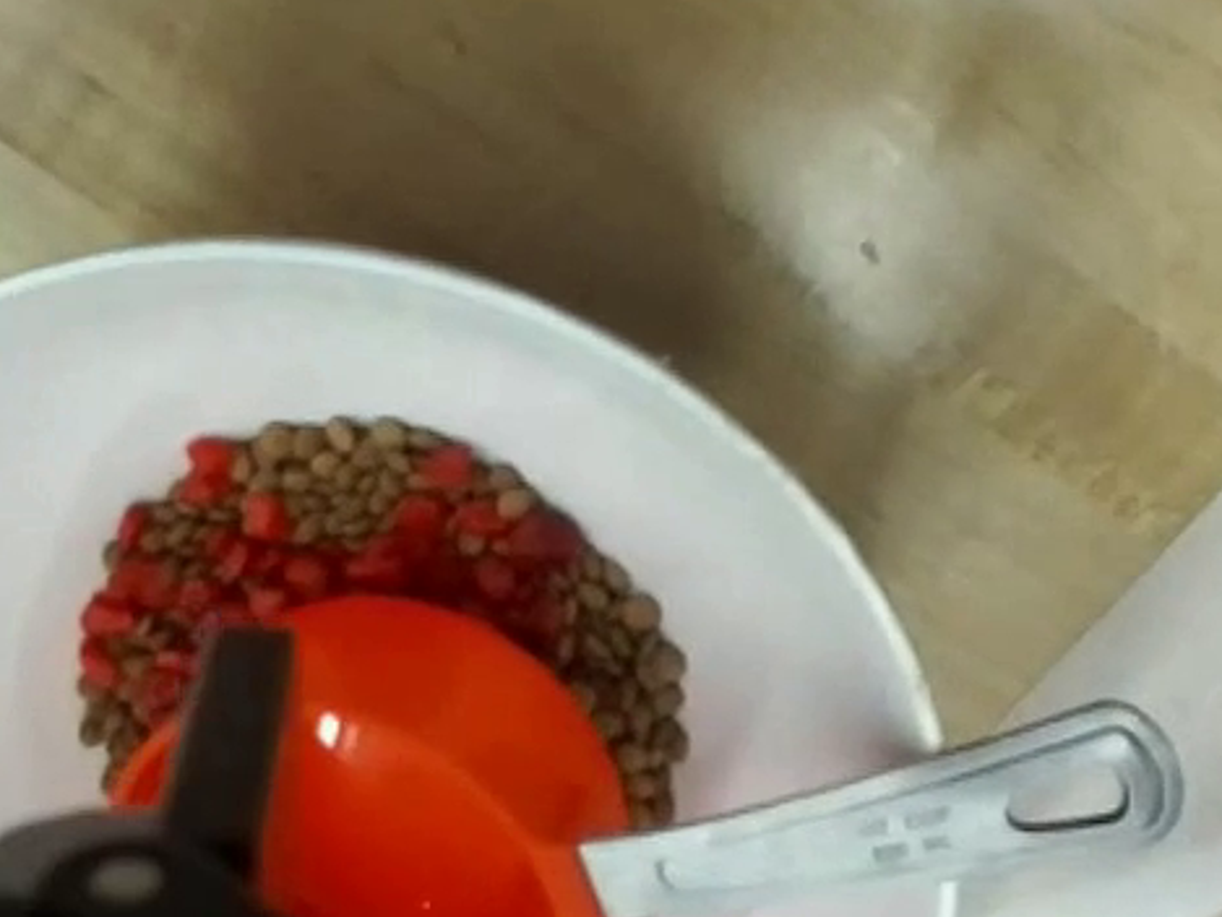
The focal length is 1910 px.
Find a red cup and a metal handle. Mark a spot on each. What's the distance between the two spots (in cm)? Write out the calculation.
Red cup: at (441, 764), depth ≈ 26.0 cm
Metal handle: at (928, 821), depth ≈ 23.7 cm
Difference across the image ≈ 6.1 cm
Depth difference = 26.0 − 23.7 = 2.3 cm
Distance = √(difference across the image² + depth difference²) = √(6.1² + 2.3²) = 6.5 cm
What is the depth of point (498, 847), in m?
0.262
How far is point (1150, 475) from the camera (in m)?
0.298
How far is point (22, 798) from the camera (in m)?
0.309
